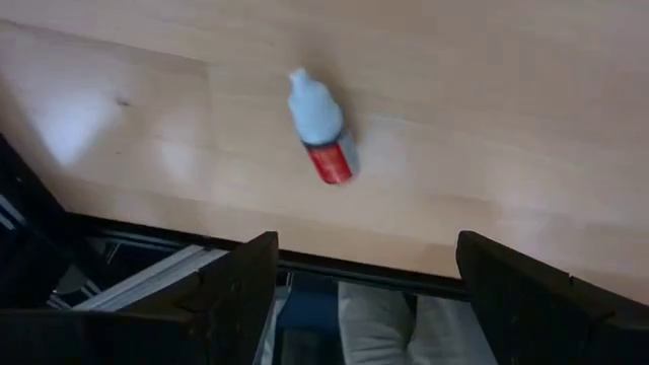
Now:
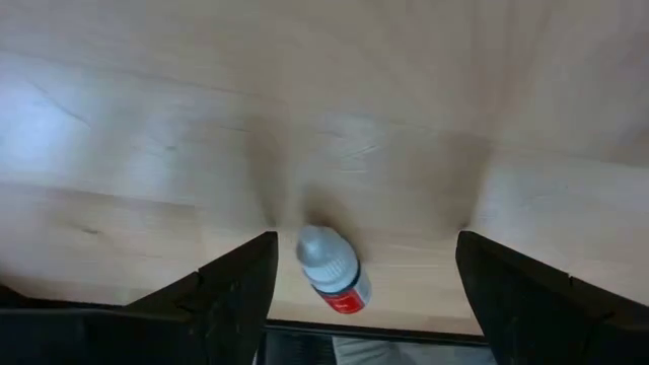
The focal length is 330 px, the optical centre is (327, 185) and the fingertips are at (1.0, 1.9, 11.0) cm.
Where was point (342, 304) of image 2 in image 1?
[328, 165]
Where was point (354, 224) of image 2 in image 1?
[346, 82]
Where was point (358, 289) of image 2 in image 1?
[344, 149]
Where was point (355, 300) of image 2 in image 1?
[341, 162]
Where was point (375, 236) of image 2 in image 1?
[367, 101]
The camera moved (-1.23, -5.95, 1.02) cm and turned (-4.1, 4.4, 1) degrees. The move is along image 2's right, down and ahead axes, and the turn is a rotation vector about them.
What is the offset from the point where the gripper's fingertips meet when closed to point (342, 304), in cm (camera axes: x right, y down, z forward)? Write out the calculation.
In image 1: (328, 165)
Lens distortion: small
With the camera's turn undone = (328, 165) rotated by (4.1, -4.4, -1) degrees = (302, 141)
Shift in y = 141 - 304 = -163 px
Pixels from centre = 141 - 185 = -44 px
Depth = (focal length * move down - pixels from centre * move ahead) / shift = (330 * (-5.95) - (-44) * 1.02) / (-163) = (-1963.5 - (-44.88)) / (-163) = -1918.62 / (-163) = 11.8 cm
Right of the camera = (x - centre x) * depth / focal length = (342 - 327) * 11.8 / 330 = 0.5 cm
Down from the camera = (y - centre y) * depth / focal length = (304 - 185) * 11.8 / 330 = 4.3 cm
Offset = (right, down, depth) - fingertips = (0.5, 4.3, 11.8) - (1.0, 1.9, 11.0) = (-0.5, 2.4, 0.8) cm
Is that point where the fingertips would close? no
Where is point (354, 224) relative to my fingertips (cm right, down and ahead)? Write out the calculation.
In image 1: (346, 82)
Lens distortion: small
With the camera's turn undone = (346, 82) rotated by (4.1, -4.4, -1) degrees = (319, 55)
Shift in y = 55 - 224 = -169 px
Pixels from centre = 55 - 185 = -130 px
Depth = (focal length * move down - pixels from centre * move ahead) / shift = (330 * (-5.95) - (-130) * 1.02) / (-169) = (-1963.5 - (-132.6)) / (-169) = -1830.9 / (-169) = 10.8 cm
Right of the camera = (x - centre x) * depth / focal length = (354 - 327) * 10.8 / 330 = 0.9 cm
Down from the camera = (y - centre y) * depth / focal length = (224 - 185) * 10.8 / 330 = 1.3 cm
Offset = (right, down, depth) - fingertips = (0.9, 1.3, 10.8) - (1.0, 1.9, 11.0) = (-0.1, -0.6, -0.2) cm
Is that point where the fingertips would close? yes
